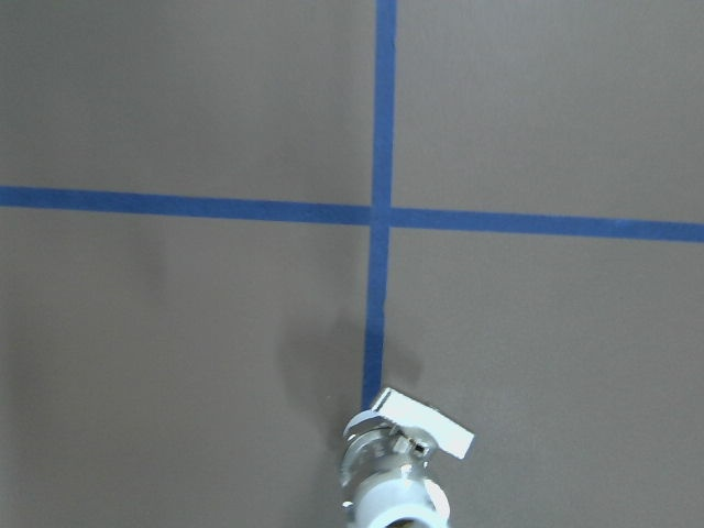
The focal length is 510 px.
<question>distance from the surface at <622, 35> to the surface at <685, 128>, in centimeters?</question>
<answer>I get 5.7 centimeters.</answer>
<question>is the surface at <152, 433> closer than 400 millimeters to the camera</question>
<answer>Yes</answer>
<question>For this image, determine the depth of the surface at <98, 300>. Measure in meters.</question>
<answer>That's 0.256 meters.</answer>
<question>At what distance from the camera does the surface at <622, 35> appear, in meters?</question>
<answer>Close to 0.252 meters.</answer>
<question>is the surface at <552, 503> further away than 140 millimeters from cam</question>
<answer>Yes</answer>
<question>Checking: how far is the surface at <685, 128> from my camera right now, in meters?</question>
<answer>About 0.258 meters from the camera.</answer>
